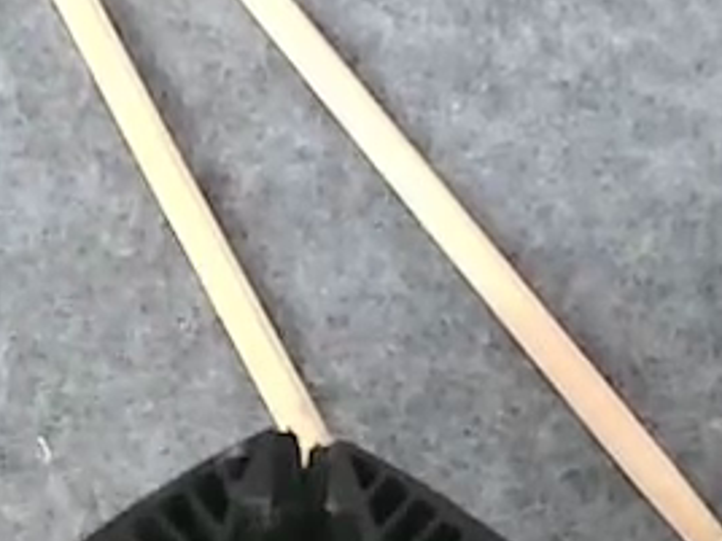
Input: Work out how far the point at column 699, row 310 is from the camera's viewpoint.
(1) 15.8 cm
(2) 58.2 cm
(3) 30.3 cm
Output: 1
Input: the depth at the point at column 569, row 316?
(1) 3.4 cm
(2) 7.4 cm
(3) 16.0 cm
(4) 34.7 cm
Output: 3
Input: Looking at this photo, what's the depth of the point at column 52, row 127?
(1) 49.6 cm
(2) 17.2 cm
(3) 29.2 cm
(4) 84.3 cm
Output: 2
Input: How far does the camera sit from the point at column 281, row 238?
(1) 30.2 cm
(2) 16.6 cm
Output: 2
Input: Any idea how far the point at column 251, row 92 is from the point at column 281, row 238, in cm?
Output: 2.1 cm
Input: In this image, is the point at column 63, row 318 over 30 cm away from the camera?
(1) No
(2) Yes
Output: 1
